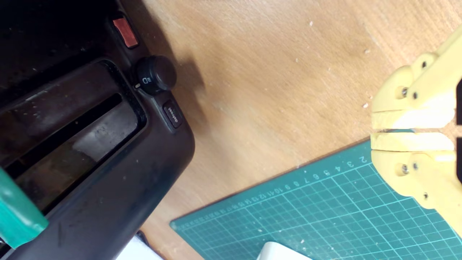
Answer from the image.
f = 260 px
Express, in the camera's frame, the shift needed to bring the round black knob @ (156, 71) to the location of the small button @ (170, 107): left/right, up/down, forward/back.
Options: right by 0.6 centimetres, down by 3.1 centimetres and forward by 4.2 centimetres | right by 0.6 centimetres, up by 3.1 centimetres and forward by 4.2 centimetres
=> right by 0.6 centimetres, down by 3.1 centimetres and forward by 4.2 centimetres
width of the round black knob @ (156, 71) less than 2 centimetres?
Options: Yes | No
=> No
